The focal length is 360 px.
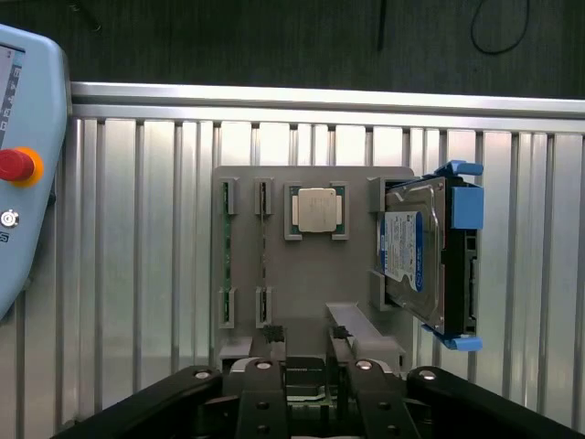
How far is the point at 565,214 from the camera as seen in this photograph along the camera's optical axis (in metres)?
0.39

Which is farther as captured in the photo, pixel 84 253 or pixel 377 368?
pixel 84 253

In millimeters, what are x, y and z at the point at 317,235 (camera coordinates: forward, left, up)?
(371, -27, -12)

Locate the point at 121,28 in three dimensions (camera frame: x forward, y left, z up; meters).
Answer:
(1.191, 0.571, 0.652)

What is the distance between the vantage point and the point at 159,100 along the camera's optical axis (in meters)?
0.37

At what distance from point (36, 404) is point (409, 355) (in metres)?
0.39

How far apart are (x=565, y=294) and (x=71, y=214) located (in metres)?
0.54

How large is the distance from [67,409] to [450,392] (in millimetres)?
421

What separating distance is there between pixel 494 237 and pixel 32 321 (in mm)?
497

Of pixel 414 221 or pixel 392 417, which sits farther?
pixel 414 221

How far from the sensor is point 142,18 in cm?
119.6

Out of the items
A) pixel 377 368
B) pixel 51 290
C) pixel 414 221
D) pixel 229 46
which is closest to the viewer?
pixel 377 368

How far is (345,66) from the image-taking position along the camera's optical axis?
4.022ft

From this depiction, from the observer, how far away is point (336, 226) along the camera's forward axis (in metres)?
0.36

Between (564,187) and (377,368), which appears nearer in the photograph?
(377,368)

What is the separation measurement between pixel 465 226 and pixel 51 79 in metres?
0.38

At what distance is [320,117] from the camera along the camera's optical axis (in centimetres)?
37.8

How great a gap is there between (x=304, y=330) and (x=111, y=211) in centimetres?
23.4

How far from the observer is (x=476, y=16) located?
1.26 metres

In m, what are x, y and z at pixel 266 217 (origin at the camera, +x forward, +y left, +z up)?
(0.369, 0.026, 0.007)

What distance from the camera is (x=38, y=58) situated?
0.33 meters

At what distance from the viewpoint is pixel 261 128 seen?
1.232 ft

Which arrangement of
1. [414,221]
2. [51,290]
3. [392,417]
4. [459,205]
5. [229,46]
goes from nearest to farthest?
[392,417] → [459,205] → [414,221] → [51,290] → [229,46]
